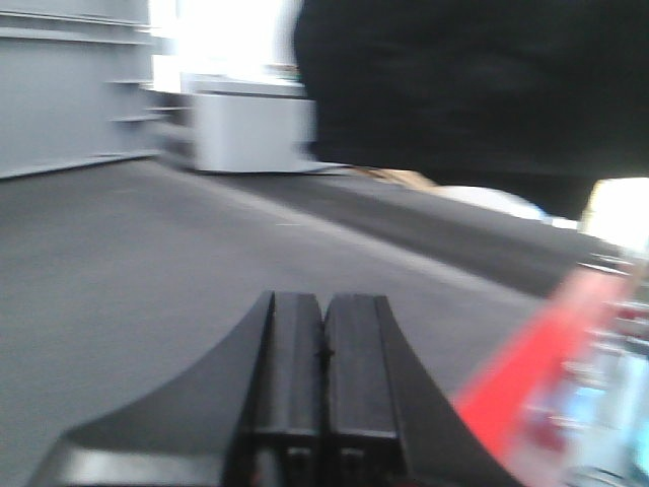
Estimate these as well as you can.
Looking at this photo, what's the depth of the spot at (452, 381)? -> 39.2 centimeters.
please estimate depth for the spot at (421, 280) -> 55.1 centimeters.
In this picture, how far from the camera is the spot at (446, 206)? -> 82.0 centimeters.
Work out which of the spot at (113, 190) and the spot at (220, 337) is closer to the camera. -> The spot at (220, 337).
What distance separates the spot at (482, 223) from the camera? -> 74.6 centimeters.
